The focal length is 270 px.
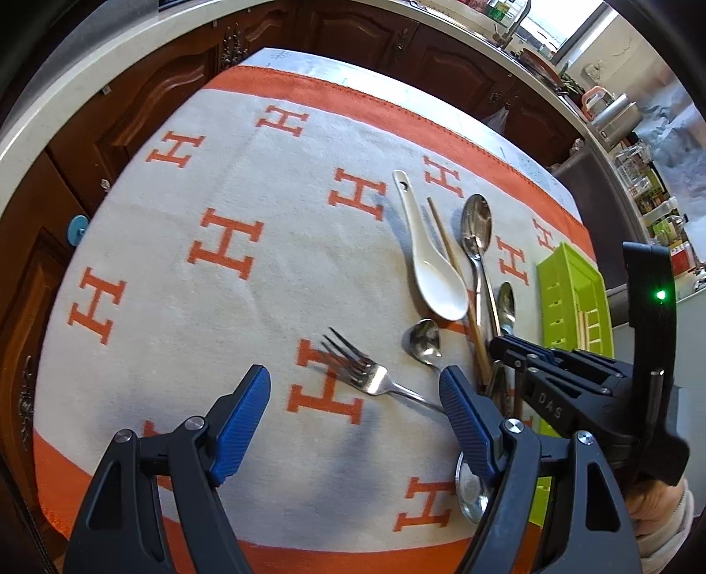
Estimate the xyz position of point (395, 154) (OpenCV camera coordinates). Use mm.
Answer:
(44, -145, 242)

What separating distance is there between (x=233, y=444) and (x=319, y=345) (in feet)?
0.306

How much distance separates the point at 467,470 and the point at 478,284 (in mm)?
152

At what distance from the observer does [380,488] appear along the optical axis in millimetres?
144

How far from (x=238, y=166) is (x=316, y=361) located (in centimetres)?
16.3

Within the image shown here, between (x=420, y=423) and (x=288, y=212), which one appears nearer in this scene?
(x=420, y=423)

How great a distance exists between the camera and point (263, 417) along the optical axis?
140mm

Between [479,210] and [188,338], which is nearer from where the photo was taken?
[188,338]

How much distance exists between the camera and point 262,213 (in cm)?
18.0

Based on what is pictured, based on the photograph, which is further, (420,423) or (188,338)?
(420,423)

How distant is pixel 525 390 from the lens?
122 mm

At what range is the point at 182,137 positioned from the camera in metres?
0.181

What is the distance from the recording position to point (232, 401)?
3.41 inches

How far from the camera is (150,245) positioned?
148 millimetres

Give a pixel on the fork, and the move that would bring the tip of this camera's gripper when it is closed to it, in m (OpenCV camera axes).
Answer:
(360, 373), offset (0.006, 0.011, 0.034)

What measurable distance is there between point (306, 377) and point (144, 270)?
0.130m

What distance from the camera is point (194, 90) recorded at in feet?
0.681

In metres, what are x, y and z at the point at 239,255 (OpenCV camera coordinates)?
(-0.073, -0.029, 0.166)
